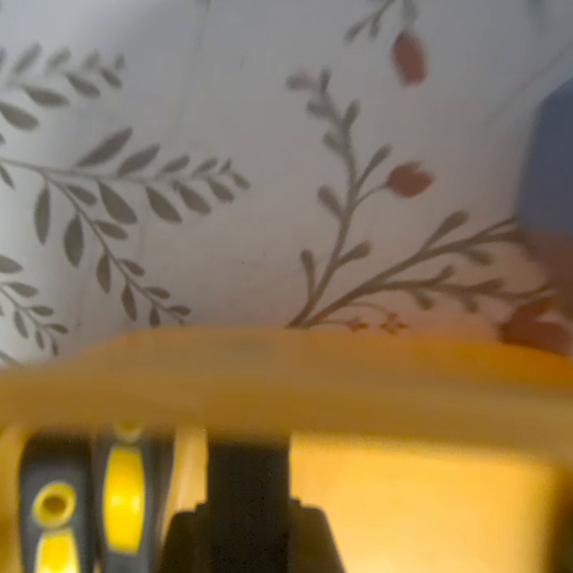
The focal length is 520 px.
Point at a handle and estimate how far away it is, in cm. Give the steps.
Pixel: (58, 457)
Opposite edges: (22, 572), (92, 569)
Size in pixels = √((92 - 22)² + (572 - 569)²) = 70 px
Physical size ≈ 1.4 cm
Depth = focal length · physical size / size in pixels = 520 · 1.4 / 70 = 10.4 cm
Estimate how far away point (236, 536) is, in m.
0.08
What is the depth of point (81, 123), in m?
0.12
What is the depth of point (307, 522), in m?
0.09
